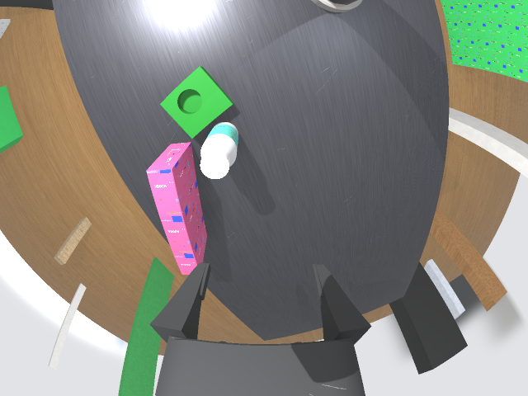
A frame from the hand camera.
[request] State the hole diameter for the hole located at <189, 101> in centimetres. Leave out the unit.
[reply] 3.5
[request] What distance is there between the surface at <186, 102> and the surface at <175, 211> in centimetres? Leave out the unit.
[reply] 15.3
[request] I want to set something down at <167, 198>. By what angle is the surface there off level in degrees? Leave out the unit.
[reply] 0
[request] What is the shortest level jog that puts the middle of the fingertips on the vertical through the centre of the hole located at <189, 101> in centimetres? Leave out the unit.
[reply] 12.5
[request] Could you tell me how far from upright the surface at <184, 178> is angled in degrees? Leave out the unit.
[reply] 0
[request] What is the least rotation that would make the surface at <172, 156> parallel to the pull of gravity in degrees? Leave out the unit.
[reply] 0
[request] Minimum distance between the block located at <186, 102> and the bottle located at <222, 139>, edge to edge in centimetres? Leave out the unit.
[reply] 0.9
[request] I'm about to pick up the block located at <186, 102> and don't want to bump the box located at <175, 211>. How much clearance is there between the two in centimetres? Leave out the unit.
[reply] 1.3
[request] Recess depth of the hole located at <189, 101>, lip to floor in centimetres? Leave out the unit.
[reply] 1.4
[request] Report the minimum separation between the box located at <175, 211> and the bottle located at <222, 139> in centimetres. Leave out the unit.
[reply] 3.2
